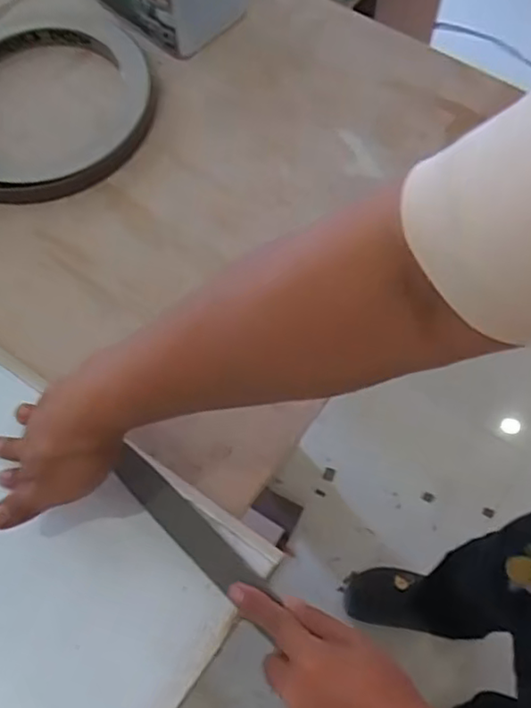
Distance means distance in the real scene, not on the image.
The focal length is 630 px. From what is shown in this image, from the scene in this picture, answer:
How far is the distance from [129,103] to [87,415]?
42.1 cm

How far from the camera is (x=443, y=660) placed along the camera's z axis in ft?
3.714

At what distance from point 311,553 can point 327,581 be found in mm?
60

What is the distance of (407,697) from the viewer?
380mm

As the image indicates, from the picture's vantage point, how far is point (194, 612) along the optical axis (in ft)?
1.496

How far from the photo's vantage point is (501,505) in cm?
124.1

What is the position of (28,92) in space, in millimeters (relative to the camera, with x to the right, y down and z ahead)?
(-255, -278, 704)

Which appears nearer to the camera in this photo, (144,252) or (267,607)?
(267,607)

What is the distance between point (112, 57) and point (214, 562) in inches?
21.86

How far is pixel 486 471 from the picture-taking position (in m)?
1.237

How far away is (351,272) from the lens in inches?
10.38

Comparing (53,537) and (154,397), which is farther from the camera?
(53,537)

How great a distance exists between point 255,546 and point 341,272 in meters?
0.281

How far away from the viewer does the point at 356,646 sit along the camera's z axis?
402 millimetres

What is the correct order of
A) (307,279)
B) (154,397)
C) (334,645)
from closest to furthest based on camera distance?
(307,279)
(154,397)
(334,645)

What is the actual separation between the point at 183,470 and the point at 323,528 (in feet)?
2.554

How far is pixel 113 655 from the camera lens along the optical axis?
44.9 centimetres

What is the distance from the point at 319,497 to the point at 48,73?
2.855 feet

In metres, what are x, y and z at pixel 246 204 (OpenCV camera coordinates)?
(-0.018, -0.144, 0.631)

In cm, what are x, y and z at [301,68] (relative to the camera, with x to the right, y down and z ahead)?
(3.7, -29.9, 70.0)

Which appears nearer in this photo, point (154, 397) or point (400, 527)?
point (154, 397)

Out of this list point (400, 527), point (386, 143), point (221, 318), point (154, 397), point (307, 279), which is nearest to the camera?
point (307, 279)

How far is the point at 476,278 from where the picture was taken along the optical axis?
0.233m
